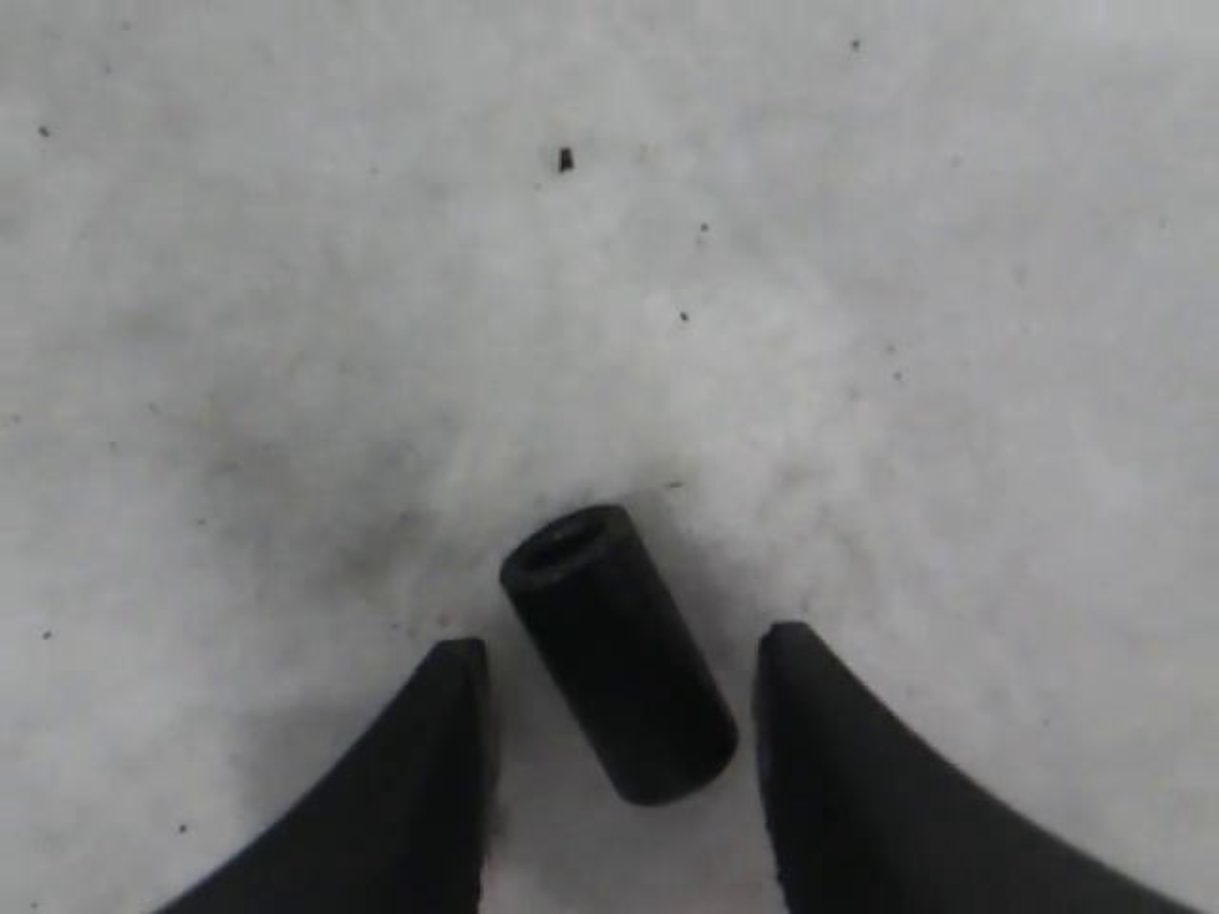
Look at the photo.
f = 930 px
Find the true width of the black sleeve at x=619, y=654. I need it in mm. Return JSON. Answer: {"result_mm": 18}
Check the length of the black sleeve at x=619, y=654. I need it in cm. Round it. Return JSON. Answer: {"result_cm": 4}
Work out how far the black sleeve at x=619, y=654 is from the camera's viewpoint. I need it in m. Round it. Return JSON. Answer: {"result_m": 0.11}
